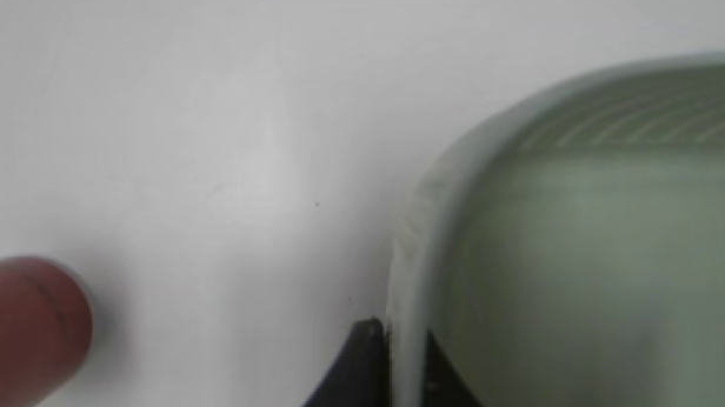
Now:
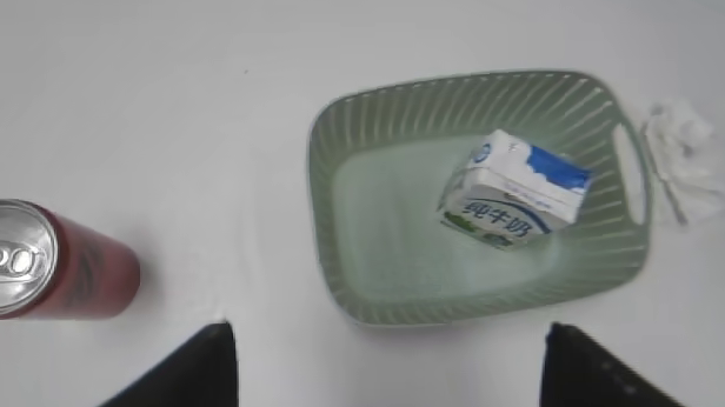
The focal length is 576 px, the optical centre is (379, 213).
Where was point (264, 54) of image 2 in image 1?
out of view
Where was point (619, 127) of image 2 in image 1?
out of view
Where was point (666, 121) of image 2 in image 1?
out of view
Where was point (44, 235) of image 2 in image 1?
out of view
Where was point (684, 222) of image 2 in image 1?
out of view
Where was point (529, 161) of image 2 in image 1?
out of view
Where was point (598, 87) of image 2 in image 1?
out of view
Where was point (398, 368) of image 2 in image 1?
out of view
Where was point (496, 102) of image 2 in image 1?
out of view
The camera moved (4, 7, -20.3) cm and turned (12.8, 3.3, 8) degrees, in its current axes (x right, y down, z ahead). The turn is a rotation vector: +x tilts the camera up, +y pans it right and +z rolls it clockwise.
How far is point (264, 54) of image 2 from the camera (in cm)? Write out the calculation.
In image 1: out of view, so can't triangulate
Depth by eye ~ 47.3 cm
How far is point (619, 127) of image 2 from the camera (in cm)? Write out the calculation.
In image 1: out of view, so can't triangulate
Depth by eye ~ 42.0 cm
